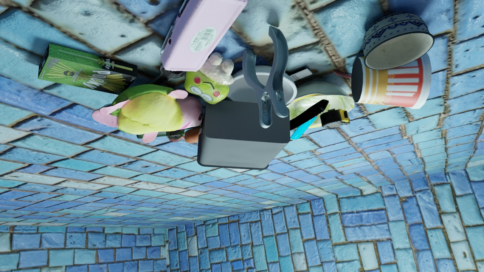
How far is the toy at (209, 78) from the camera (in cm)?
67.1
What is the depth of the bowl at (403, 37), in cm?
61.6
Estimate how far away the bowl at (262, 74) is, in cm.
72.7
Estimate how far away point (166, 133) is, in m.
0.844
